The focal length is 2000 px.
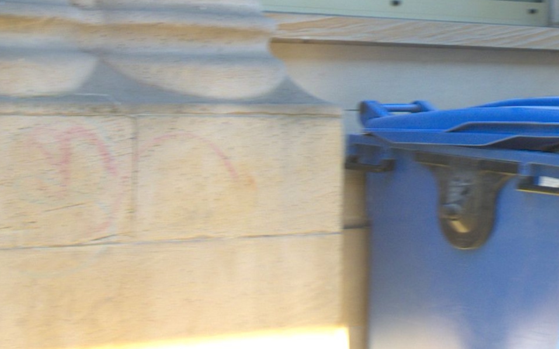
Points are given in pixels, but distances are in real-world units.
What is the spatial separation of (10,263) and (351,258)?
121 centimetres

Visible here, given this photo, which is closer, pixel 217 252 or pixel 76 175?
pixel 76 175

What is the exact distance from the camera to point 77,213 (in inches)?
209

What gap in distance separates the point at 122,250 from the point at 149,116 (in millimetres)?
391

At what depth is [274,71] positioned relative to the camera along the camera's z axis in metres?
5.90

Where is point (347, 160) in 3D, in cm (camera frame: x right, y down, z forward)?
(20, -4, 596)

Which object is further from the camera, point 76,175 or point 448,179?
point 448,179

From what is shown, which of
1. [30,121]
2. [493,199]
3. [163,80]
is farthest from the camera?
[493,199]

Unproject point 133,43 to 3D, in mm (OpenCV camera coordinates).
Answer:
(-412, -367, 5637)

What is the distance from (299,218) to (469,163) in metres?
0.63

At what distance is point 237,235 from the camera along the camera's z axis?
5.69 m

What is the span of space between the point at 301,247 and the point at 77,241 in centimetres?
81

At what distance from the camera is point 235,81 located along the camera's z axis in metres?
5.75

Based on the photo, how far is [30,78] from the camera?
17.3 ft

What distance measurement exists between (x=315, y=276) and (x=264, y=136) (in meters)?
0.45

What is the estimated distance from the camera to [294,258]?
231 inches

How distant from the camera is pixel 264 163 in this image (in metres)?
5.77

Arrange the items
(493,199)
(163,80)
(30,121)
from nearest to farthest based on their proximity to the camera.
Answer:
(30,121)
(163,80)
(493,199)

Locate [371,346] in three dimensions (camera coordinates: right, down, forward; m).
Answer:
(0.30, 0.57, 6.62)

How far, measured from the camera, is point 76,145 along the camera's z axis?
17.4 ft

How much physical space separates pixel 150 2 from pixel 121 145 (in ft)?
1.62

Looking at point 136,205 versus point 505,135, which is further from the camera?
point 505,135

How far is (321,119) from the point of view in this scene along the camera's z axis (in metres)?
5.95
